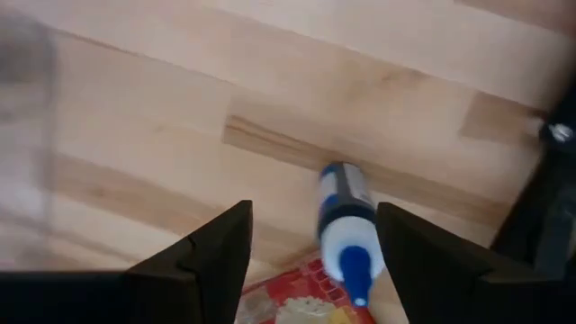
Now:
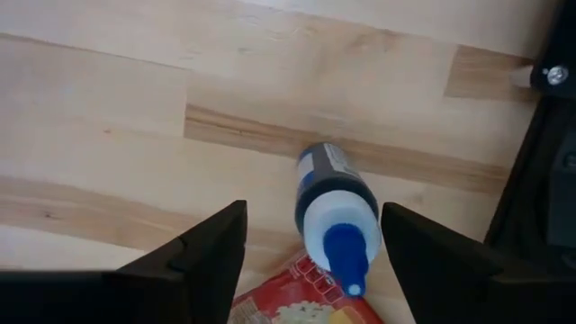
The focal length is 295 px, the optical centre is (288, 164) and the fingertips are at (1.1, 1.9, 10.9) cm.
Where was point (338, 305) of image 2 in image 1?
[339, 304]
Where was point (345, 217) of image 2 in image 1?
[357, 240]
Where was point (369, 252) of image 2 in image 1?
[373, 271]
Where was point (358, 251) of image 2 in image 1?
[365, 272]
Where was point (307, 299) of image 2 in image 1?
[312, 295]
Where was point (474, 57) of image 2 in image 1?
[491, 103]
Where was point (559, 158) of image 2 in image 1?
[555, 204]
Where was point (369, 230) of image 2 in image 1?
[375, 253]
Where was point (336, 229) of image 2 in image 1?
[349, 250]
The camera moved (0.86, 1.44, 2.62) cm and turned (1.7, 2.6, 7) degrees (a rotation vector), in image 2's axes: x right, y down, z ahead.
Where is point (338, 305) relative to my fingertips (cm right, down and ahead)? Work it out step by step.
Same point in image 1: (339, 304)
Lens distortion: small
Without the rotation = (339, 304) rotated by (-1.7, -2.6, -7) degrees = (343, 307)
Shift in x = 343 - 338 = 5 px, too small to triangulate
Depth ~ 21.0 cm
Right of the camera ~ 3.6 cm
Down from the camera ~ 10.2 cm
From the fingertips = (right, down, depth) - fingertips = (3.6, 10.2, 21.0) - (1.1, 1.9, 10.9) = (2.5, 8.3, 10.1) cm
Is that point where the fingertips would close? no
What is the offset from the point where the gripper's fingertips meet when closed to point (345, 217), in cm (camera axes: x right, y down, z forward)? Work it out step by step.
Same point in image 1: (357, 240)
Lens distortion: small, but the parallax is too slight for a reliable depth
Depth ~ 10.2 cm
Right of the camera = (x - centre x) * depth / focal length = (345 - 288) * 10.2 / 295 = 2.0 cm
Down from the camera = (y - centre y) * depth / focal length = (217 - 164) * 10.2 / 295 = 1.8 cm
From the fingertips = (right, down, depth) - fingertips = (2.0, 1.8, 10.2) - (1.1, 1.9, 10.9) = (0.9, -0.1, -0.7) cm
Is that point where the fingertips would close? yes
